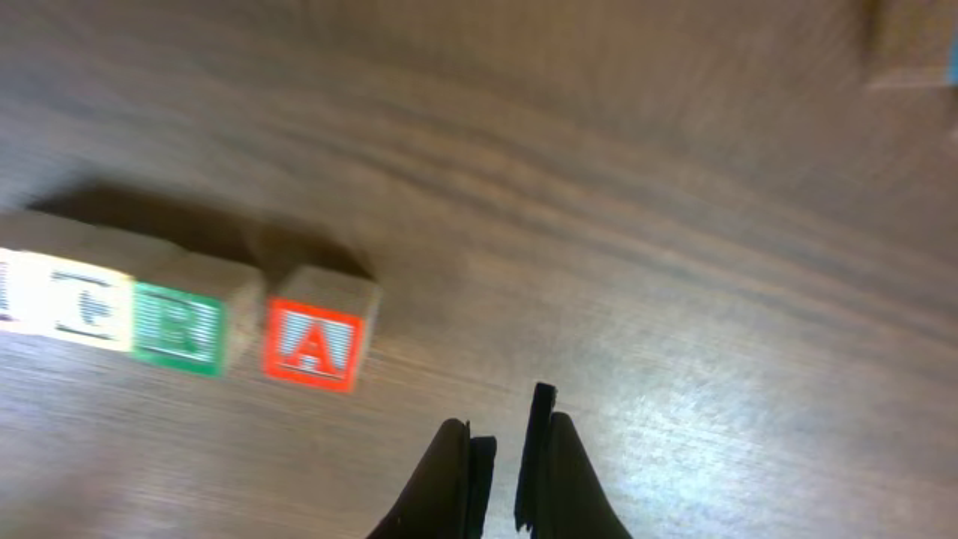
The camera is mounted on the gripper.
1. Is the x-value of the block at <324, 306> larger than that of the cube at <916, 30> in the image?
No.
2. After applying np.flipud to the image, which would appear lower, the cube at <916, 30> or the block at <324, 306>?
The cube.
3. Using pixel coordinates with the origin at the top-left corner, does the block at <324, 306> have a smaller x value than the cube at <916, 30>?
Yes.
